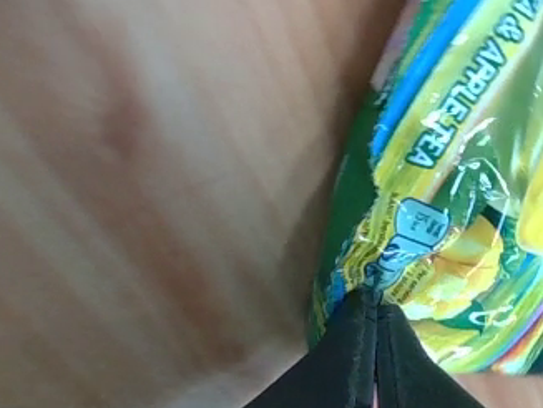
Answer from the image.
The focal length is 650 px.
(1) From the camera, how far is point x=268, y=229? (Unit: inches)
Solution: about 5.1 in
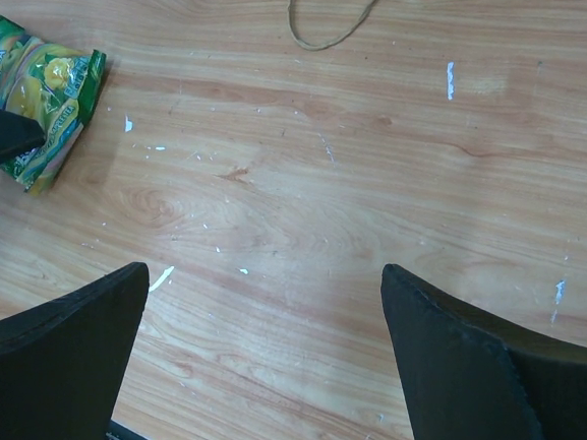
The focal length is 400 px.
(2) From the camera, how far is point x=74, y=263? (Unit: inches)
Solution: about 12.8 in
